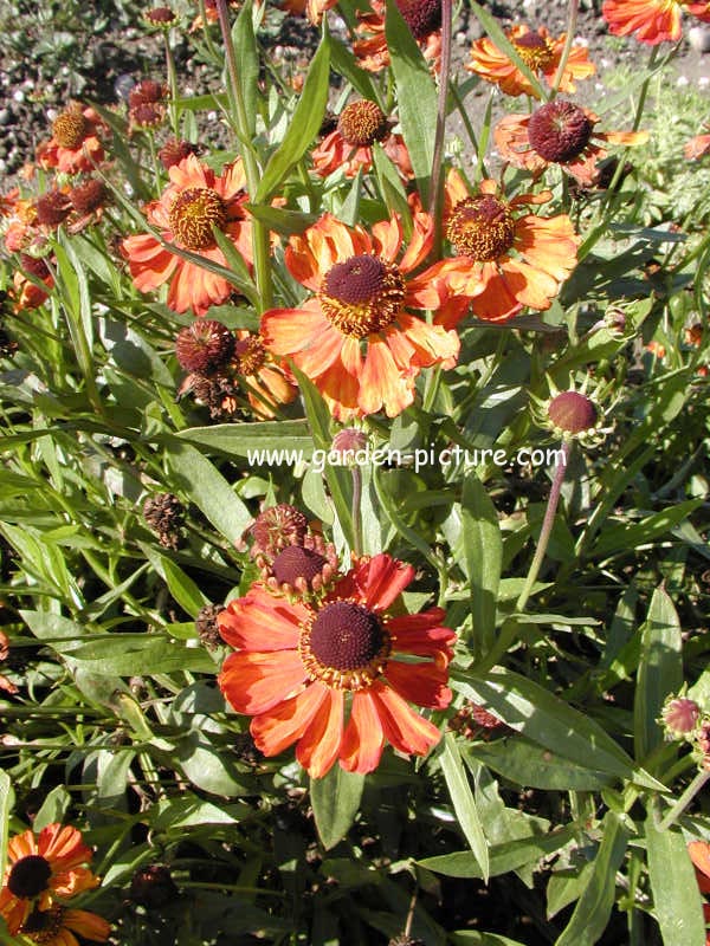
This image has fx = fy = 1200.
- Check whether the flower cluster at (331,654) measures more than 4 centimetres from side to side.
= yep
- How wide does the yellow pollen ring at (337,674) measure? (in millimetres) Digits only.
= 21
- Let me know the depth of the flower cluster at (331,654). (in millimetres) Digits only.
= 271
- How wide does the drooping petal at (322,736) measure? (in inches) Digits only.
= 0.3
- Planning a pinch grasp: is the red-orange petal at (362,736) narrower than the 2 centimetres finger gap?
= yep
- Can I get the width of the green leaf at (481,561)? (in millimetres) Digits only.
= 10
